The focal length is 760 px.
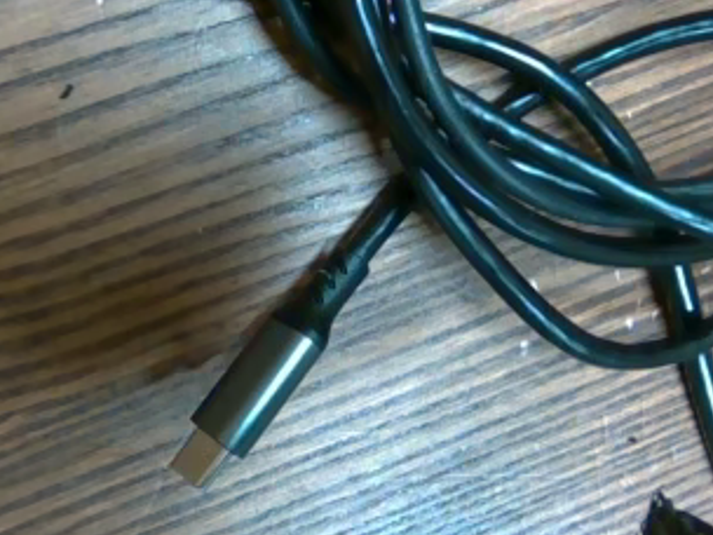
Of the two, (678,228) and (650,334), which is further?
(650,334)

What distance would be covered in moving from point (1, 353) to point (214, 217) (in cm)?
4.1

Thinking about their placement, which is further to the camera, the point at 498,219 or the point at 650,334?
the point at 650,334

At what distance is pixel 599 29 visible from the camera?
13.4cm

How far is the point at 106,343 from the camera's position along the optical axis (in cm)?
12.3

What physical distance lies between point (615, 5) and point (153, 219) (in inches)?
3.37

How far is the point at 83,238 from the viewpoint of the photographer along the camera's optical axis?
12.0cm

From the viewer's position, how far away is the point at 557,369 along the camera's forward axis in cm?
14.2

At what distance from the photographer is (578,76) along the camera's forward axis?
13.0 cm

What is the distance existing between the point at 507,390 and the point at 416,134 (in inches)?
2.18

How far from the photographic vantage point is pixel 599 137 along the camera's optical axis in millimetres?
128

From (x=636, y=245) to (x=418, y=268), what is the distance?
0.04m

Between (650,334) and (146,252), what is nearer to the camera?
(146,252)

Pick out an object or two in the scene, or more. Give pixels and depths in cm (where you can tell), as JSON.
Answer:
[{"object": "cables", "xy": [557, 200]}, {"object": "metal plug", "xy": [247, 400], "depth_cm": 11.3}]

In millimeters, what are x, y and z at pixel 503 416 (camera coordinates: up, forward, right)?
(-27, 141, 26)

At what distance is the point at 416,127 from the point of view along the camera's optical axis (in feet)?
0.35

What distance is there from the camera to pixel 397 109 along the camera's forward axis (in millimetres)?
107

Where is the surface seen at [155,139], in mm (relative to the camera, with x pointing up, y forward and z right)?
(20, 120, -32)
